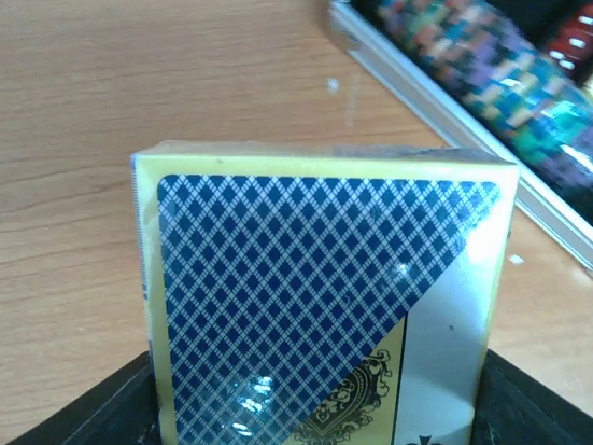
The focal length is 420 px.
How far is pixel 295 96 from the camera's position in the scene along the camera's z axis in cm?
22.4

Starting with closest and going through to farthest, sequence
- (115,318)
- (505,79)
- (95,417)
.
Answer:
(95,417) < (505,79) < (115,318)

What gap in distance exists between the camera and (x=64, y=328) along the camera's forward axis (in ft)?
0.705

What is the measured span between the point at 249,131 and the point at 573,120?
154 millimetres

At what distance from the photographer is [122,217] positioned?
0.219 metres

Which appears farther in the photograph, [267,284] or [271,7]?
[271,7]

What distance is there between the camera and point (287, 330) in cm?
7.7

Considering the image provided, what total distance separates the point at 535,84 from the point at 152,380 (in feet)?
0.625

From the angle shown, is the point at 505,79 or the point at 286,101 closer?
the point at 505,79

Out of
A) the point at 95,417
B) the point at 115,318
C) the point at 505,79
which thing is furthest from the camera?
the point at 115,318

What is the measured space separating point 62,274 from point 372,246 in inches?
7.73

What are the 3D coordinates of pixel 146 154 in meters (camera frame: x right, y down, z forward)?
(-0.024, -0.011, 0.069)

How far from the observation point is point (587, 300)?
22.2cm

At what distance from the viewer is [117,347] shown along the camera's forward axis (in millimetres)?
215

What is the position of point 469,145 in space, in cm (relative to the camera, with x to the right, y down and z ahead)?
(8.7, -3.8, 20.7)

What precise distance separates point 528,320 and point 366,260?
0.191 m

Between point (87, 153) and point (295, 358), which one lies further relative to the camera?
point (87, 153)

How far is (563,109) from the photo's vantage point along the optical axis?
18.2cm

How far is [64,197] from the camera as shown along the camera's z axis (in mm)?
219

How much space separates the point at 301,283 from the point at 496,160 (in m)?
0.041

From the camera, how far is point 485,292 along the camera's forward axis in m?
0.075

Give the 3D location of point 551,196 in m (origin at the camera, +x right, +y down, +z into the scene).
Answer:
(0.120, -0.012, 0.192)

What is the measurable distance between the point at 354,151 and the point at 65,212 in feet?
0.625
